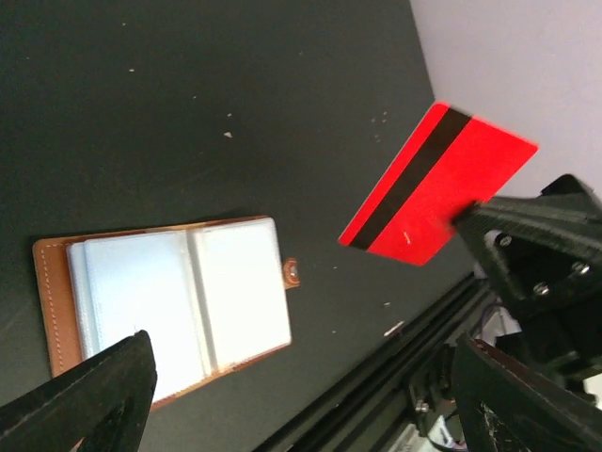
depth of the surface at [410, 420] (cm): 40.9
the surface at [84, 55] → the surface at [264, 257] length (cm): 16.9
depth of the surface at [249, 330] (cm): 25.7
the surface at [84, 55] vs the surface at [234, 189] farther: surface at [234, 189]
